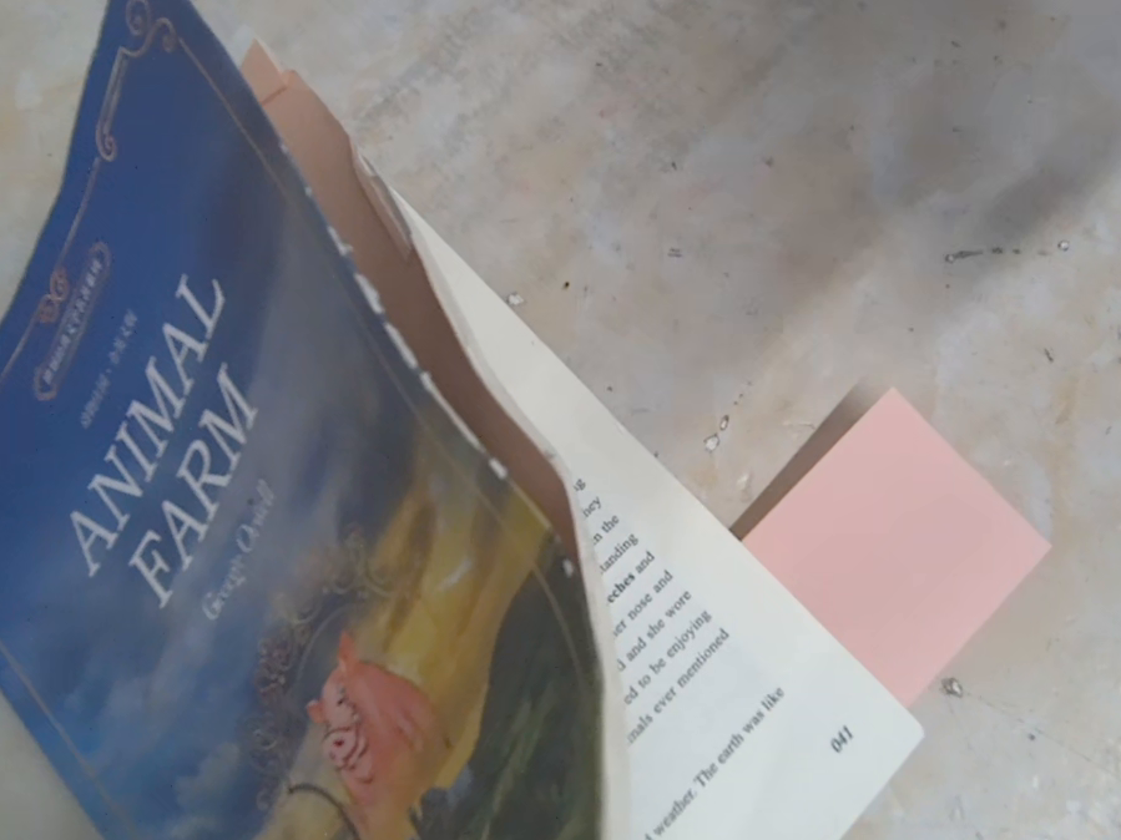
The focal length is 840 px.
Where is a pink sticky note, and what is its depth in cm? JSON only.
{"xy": [890, 541], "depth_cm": 19.7}
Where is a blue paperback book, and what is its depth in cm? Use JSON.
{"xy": [258, 593], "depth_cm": 16.3}
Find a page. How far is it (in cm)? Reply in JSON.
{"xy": [766, 733], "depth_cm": 18.6}
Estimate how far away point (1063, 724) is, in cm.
18.7
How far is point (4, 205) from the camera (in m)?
0.22
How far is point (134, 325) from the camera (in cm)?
16.4
